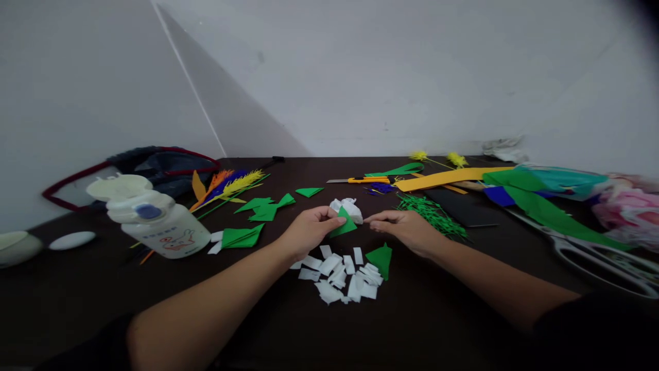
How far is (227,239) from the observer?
0.31 metres

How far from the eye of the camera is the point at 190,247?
27.9 cm

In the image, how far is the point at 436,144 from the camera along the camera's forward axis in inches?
28.04

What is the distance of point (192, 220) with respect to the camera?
28.2cm

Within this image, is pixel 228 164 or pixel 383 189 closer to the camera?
pixel 383 189

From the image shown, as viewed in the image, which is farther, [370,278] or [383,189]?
[383,189]

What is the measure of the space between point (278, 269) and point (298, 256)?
0.03 m

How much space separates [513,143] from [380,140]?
52.3cm

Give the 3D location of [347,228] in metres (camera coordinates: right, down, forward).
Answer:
(0.030, 0.097, 0.263)

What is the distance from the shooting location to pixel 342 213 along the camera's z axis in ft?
0.87

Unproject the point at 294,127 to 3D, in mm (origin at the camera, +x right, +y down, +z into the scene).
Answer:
(-155, -335, 720)

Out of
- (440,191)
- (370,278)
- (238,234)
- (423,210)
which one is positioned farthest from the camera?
(440,191)

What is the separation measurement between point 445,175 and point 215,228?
2.216 ft

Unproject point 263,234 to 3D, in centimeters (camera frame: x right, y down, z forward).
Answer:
(-13.4, 13.9, 32.7)

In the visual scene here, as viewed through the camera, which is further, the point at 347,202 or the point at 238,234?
the point at 347,202

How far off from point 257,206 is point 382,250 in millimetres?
318

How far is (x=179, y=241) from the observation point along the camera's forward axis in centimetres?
26.1

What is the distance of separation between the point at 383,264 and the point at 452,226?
0.614ft

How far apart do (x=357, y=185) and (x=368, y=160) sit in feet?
0.99

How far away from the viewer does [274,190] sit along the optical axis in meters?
0.50

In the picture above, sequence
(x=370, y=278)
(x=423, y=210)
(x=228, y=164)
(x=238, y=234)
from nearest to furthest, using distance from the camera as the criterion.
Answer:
(x=370, y=278), (x=238, y=234), (x=423, y=210), (x=228, y=164)

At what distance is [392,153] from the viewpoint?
28.97 inches

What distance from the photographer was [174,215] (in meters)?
0.25
